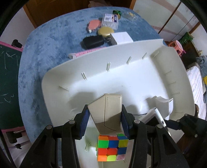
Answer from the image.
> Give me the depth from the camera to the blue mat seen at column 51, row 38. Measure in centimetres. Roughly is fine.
From the viewpoint of this photo, the blue mat seen at column 51, row 38 is 21 centimetres away.
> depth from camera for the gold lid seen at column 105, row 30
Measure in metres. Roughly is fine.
In camera coordinates, the gold lid seen at column 105, row 30 has a depth of 0.21 metres.
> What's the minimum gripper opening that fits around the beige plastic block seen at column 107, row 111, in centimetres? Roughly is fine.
The breadth of the beige plastic block seen at column 107, row 111 is about 4 centimetres.
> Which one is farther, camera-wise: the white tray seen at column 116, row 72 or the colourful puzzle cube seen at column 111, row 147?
In this photo, of the white tray seen at column 116, row 72 and the colourful puzzle cube seen at column 111, row 147, the more distant one is the white tray.
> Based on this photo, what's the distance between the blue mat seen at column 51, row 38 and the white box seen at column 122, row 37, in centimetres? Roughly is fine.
Measured in 3D, the distance from the blue mat seen at column 51, row 38 to the white box seen at column 122, row 37 is 25 centimetres.
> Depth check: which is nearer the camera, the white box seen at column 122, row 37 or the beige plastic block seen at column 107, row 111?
Between the beige plastic block seen at column 107, row 111 and the white box seen at column 122, row 37, the nearer to the camera turns out to be the beige plastic block.
